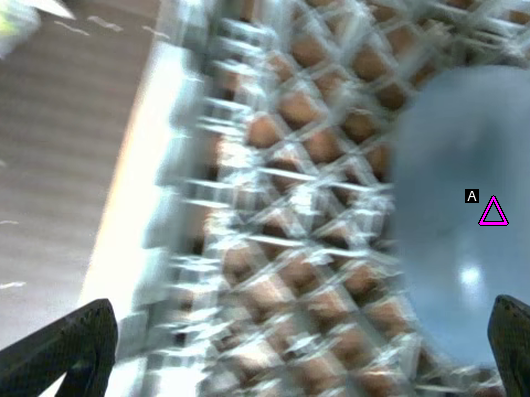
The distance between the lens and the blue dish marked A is 17.9 centimetres.
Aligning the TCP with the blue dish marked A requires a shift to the right.
